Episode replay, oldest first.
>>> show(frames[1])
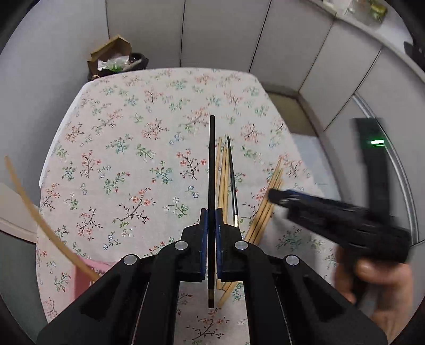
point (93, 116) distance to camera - 12 inches
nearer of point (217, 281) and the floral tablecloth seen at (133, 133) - point (217, 281)
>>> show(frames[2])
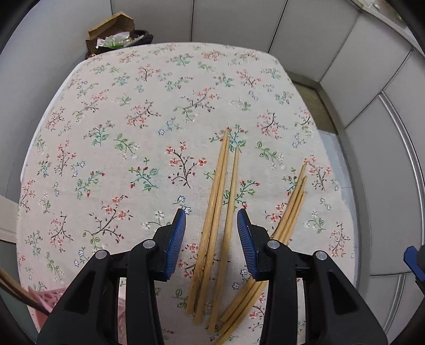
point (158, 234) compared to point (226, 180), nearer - point (158, 234)
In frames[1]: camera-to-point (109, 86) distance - 14 inches
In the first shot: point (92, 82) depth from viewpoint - 14 inches
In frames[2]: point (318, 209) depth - 8 inches
